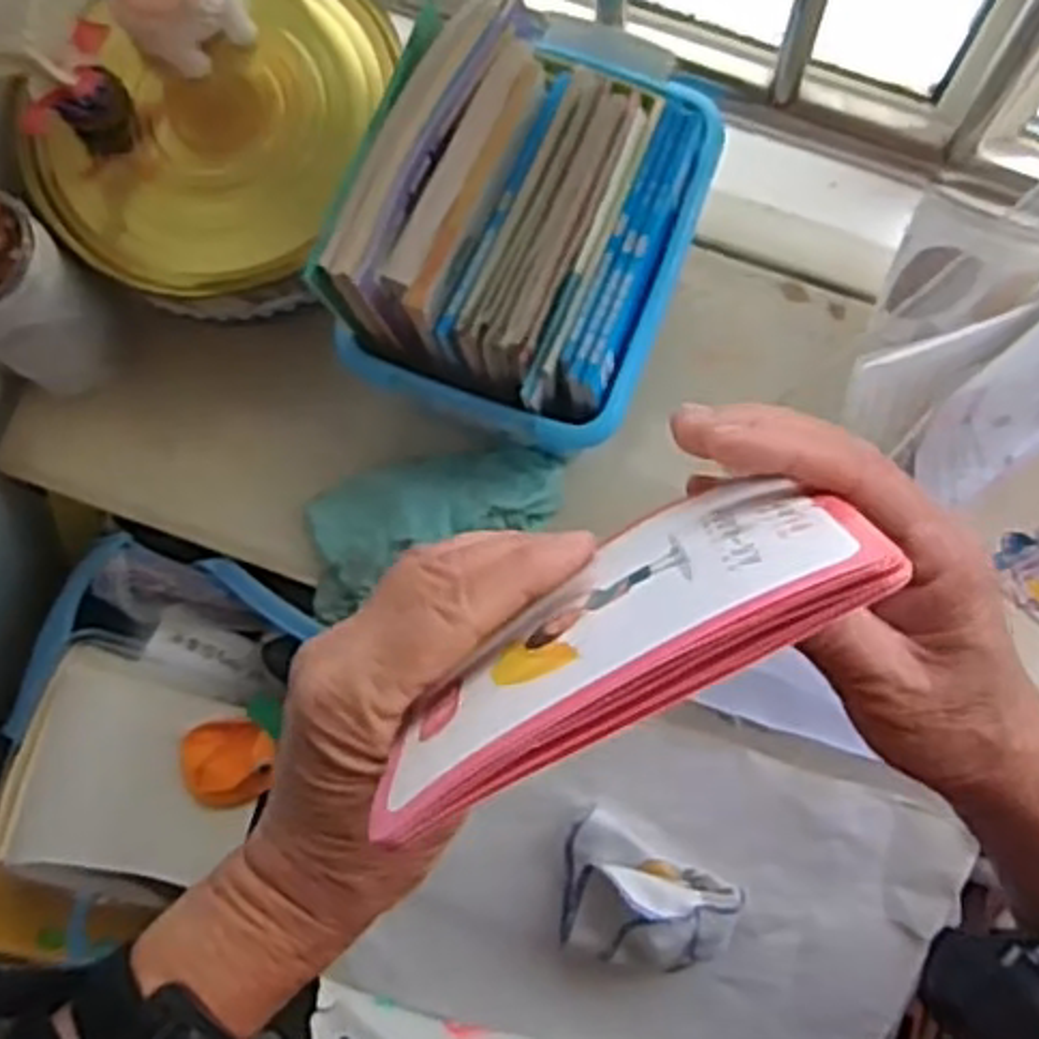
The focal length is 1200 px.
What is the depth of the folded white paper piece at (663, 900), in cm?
64.9
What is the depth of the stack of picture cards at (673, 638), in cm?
33.0
